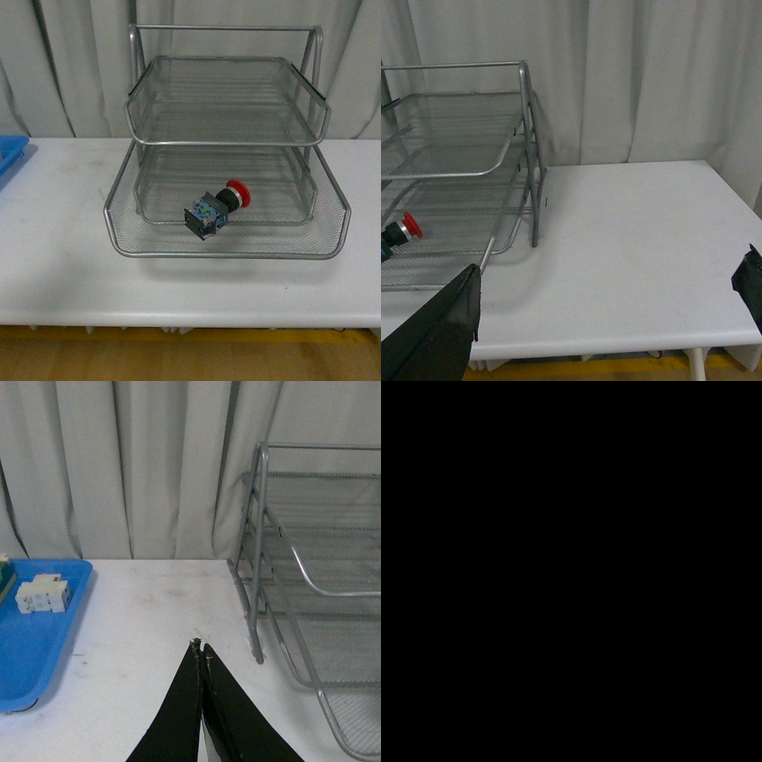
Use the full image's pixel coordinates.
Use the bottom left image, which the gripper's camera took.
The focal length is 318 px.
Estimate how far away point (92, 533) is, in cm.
63.2
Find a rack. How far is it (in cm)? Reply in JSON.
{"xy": [258, 539], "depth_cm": 44.9}
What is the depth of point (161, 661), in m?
0.445
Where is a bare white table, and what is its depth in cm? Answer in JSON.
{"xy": [144, 620], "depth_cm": 52.1}
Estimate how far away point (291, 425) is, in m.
0.516
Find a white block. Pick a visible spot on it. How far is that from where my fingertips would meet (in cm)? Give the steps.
Where the fingertips would meet: pixel (194, 642), depth ~ 10.2 cm
White block: pixel (41, 596), depth ~ 51.2 cm
Ahead = object depth - fingertip depth = 51.2 - 10.2 = 41.0 cm
Right of the fingertips ~ -21.1 cm
Down from the fingertips ~ 1.1 cm
Straight-line distance = sqrt(ahead**2 + right**2 + down**2) = sqrt(41.0**2 + (-21.1)**2 + 1.1**2) = 46.1 cm
